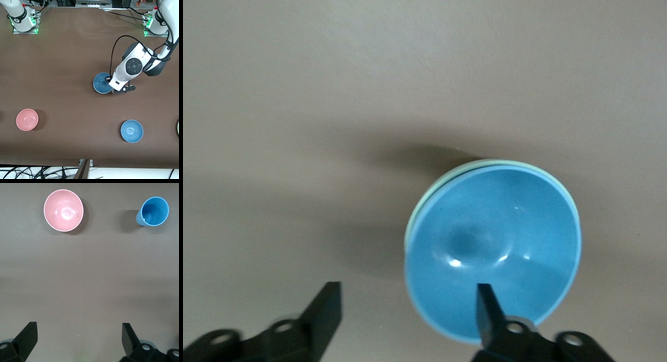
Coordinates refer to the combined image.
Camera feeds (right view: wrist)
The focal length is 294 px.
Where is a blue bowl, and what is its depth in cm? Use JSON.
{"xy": [500, 241], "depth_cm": 26.6}
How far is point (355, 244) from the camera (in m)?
0.278
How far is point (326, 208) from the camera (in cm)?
26.4
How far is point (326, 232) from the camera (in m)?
0.272
